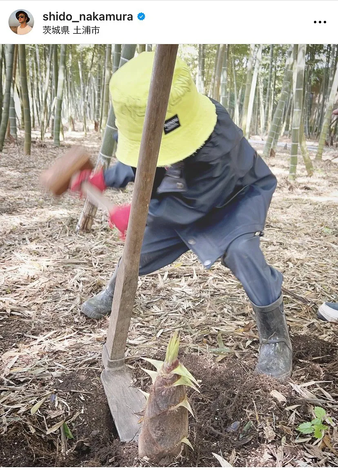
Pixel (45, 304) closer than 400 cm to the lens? yes
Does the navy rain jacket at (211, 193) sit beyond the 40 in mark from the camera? yes
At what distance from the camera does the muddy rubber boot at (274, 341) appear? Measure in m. about 1.486 m
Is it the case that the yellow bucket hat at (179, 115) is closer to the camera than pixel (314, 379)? yes
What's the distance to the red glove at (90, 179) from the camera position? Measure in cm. about 143.3 cm
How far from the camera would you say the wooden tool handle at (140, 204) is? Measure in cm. about 118.7 cm
